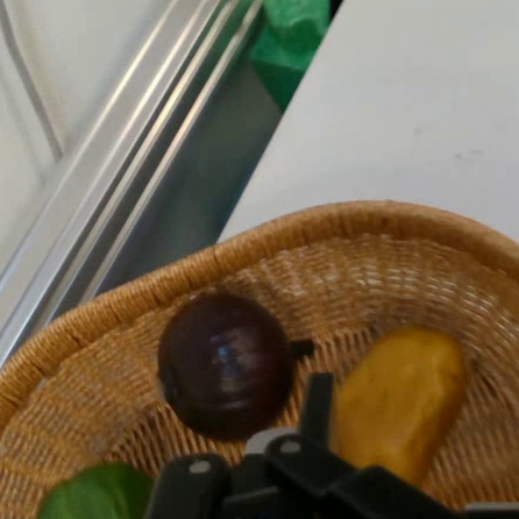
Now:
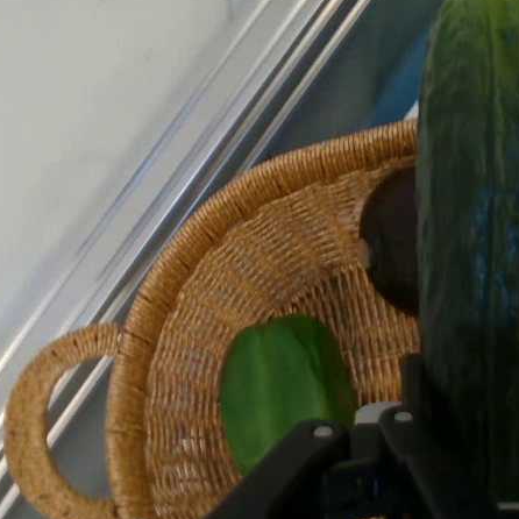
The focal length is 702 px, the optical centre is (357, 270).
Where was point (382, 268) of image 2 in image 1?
[178, 402]
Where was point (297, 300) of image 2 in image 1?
[117, 449]
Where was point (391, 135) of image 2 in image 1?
[173, 274]
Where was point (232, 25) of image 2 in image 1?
[46, 193]
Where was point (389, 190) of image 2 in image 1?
[175, 324]
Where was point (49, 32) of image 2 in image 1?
out of view
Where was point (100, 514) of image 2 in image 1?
out of view
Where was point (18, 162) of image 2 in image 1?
out of view
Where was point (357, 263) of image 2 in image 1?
hidden
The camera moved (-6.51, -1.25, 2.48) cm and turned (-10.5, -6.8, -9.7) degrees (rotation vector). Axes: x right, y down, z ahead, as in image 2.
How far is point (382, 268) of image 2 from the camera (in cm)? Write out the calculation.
Same point in image 1: (178, 402)
Lens distortion: small
With the camera's turn undone = (178, 402) rotated by (10.5, 6.8, 9.7) degrees = (258, 247)
Parallax in x = 258 − 382 = -124 px
Pixels from centre = 258 − 357 = -99 px
Depth = (focal length × move right − pixels from centre × move ahead) ÷ parallax = (702 × (-6.51) − (-99) × 2.48) ÷ (-124) = (-4570.02 − (-245.52)) ÷ (-124) = -4324.5 ÷ (-124) = 34.9 cm
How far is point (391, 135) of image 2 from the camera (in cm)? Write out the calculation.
Same point in image 1: (173, 274)
Lens distortion: small
With the camera's turn undone = (173, 274) rotated by (10.5, 6.8, 9.7) degrees = (270, 122)
Parallax in x = 270 − 391 = -121 px
Pixels from centre = 270 − 357 = -87 px
Depth = (focal length × move right − pixels from centre × move ahead) ÷ parallax = (702 × (-6.51) − (-87) × 2.48) ÷ (-121) = (-4570.02 − (-215.76)) ÷ (-121) = -4354.26 ÷ (-121) = 36.0 cm
